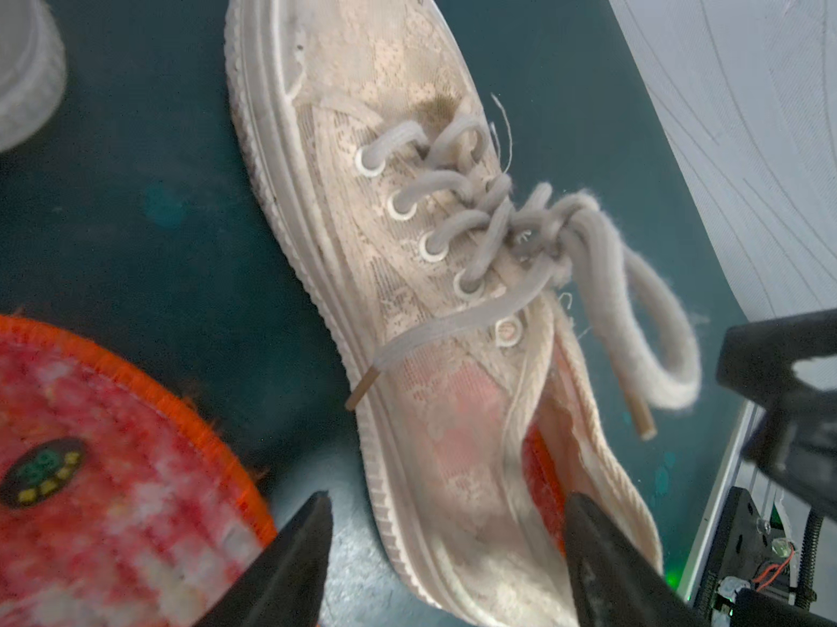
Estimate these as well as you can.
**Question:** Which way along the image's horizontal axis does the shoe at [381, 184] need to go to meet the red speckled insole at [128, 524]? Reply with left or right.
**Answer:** Left.

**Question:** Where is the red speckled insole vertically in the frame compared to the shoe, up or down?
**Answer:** Down.

